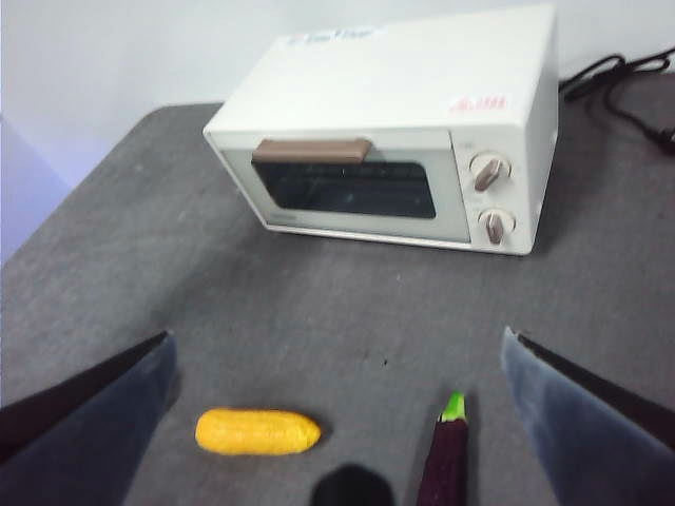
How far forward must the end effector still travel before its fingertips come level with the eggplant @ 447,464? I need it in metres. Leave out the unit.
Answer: 0.197
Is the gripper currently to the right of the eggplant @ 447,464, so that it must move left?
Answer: No
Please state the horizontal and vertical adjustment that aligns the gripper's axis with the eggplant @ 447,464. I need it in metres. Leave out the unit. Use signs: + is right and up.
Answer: 0.087, -0.243
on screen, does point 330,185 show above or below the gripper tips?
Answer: Above
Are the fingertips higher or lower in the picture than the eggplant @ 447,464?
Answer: Higher
